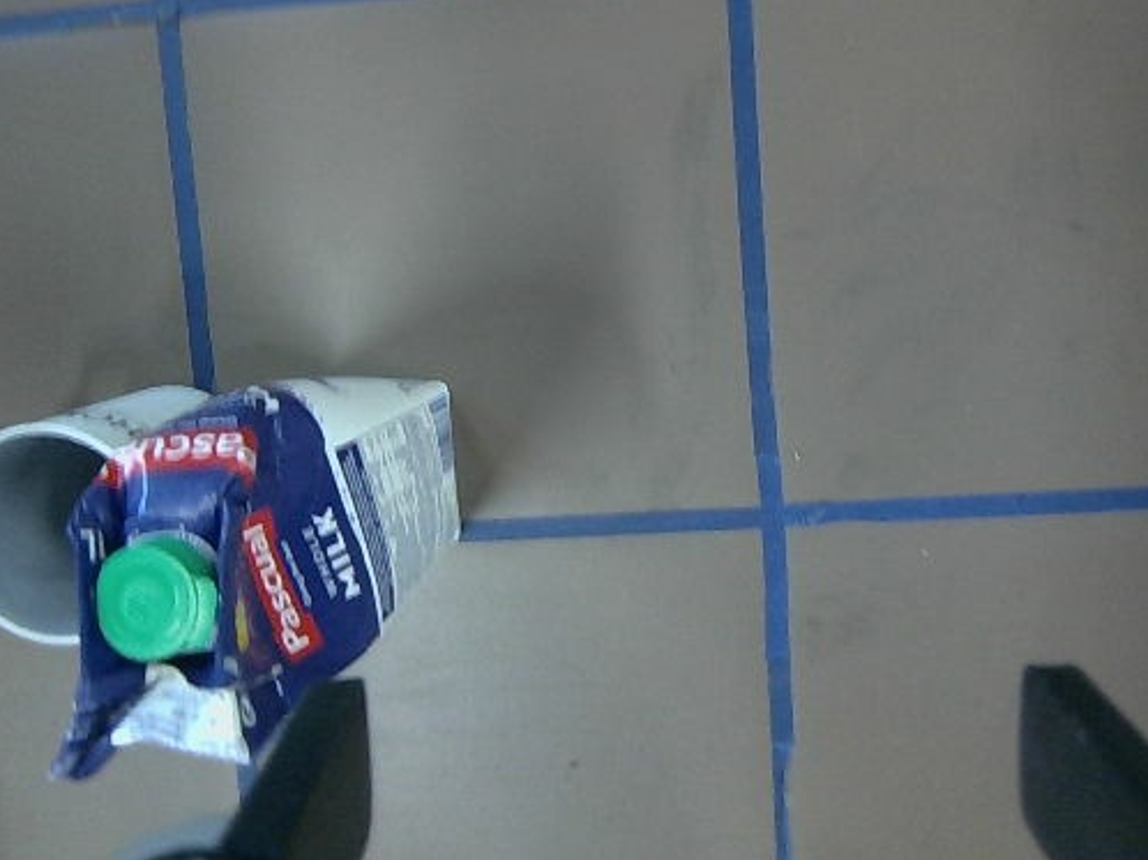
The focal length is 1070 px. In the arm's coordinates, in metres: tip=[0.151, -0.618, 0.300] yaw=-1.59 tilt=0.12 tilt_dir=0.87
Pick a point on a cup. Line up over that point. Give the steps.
Cup: pixel (1, 510)
Where the gripper would land: (708, 419)
Offset right in the picture ≈ -0.273 m
Offset up in the picture ≈ -0.022 m
Picture right, in the arm's axes = (cos(yaw), sin(yaw)) = (cos(-1.59), sin(-1.59)) = (-0.019, -1.000)
Picture up, in the arm's axes = (-sin(yaw), cos(yaw)) = (1.000, -0.019)
Move = offset right · picture right + offset up · picture up = -0.273 · (-0.019, -1.000) + (-0.022) · (1.000, -0.019) = (-0.017, 0.273) m
New position = tip + move = (0.151, -0.618) + (-0.017, 0.273) = (0.134, -0.345) m
Distance to move = √((-0.017)² + 0.273²) = 0.274 m
Lined up already (within 0.02 m)? 0.274 ≥ 0.02, so no
